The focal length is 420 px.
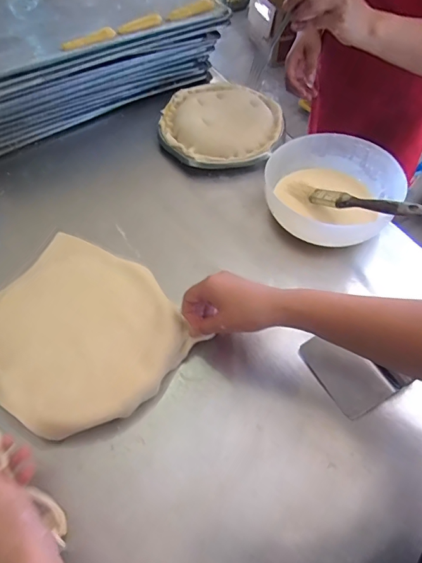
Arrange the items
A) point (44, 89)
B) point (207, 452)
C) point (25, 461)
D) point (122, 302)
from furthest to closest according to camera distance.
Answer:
point (44, 89) > point (122, 302) > point (207, 452) > point (25, 461)

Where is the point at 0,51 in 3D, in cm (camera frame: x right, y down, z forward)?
(-32.4, -35.3, 65.1)

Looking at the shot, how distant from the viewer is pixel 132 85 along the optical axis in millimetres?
746

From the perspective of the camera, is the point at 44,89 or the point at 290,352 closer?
the point at 290,352

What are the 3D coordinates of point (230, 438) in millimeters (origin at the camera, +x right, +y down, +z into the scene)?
(20, 164, 443)

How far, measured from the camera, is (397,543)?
38.5cm

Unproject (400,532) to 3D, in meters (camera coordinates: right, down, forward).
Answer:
(0.174, 0.231, 0.389)

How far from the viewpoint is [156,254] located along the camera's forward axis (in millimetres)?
576

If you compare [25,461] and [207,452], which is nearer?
[25,461]

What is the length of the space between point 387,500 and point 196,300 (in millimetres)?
271

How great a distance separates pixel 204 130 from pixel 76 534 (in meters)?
0.57

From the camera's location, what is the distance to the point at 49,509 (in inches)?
15.05

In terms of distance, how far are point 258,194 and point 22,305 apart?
1.166 ft

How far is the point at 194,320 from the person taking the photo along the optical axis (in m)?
0.47

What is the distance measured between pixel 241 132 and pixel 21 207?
0.36 meters

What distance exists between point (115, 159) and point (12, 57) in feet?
0.69

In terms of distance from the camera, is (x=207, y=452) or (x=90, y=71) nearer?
(x=207, y=452)

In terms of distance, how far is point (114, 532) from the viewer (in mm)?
395

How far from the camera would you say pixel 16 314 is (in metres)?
0.47

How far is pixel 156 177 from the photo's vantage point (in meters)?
0.67

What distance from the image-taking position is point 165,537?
0.40 metres

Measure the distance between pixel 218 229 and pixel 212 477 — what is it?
31.9 cm

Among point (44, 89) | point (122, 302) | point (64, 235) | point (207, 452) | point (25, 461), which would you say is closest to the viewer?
point (25, 461)
